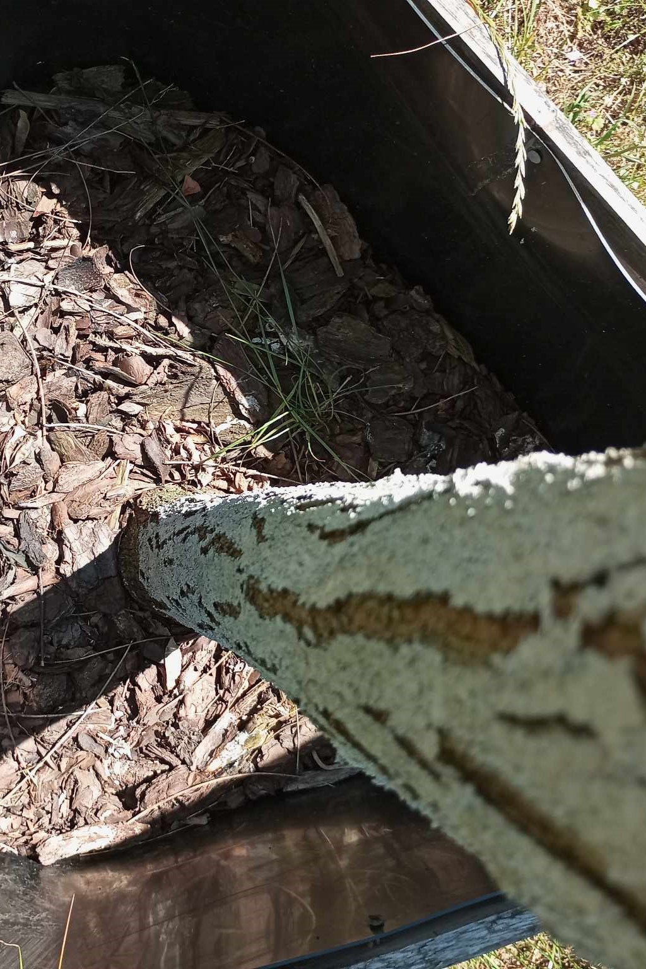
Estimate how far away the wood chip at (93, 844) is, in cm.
93.2
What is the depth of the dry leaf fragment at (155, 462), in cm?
97.1
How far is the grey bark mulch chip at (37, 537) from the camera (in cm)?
94.5
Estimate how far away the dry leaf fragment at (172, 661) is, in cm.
96.2
